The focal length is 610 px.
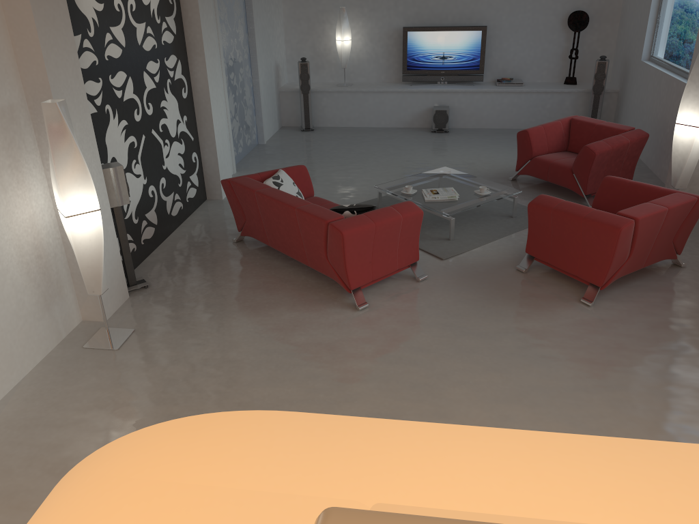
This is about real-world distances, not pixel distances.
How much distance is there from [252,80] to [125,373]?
19.9 feet

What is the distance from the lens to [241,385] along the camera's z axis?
13.2 ft

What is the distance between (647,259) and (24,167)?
4801 mm

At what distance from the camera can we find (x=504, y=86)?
390 inches

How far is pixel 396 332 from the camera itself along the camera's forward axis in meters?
4.57

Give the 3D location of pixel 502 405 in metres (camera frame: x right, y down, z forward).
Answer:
(0.95, 0.90, 3.79)

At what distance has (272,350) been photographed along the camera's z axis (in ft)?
14.4

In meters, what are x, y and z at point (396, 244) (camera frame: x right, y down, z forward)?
(0.39, -0.15, 5.08)

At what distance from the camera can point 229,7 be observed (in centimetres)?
804

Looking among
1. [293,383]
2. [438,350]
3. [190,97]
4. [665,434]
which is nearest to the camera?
[665,434]

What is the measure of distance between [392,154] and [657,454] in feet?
26.4

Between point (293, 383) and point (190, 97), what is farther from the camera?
point (190, 97)

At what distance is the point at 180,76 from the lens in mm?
6450

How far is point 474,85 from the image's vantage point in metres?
10.1

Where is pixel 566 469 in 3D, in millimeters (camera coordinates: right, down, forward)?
(360, 343, 1002)

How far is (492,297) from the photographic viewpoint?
502 cm

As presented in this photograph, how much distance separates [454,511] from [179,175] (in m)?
6.08

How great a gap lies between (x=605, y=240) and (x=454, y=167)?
3.79 m

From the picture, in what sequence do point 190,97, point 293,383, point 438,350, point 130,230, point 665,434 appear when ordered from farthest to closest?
point 190,97 > point 130,230 > point 438,350 > point 293,383 > point 665,434

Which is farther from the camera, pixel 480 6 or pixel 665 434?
pixel 480 6

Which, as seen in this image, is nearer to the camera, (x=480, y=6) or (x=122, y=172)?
(x=122, y=172)

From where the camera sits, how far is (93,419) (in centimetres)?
377

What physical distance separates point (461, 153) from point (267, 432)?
8155mm
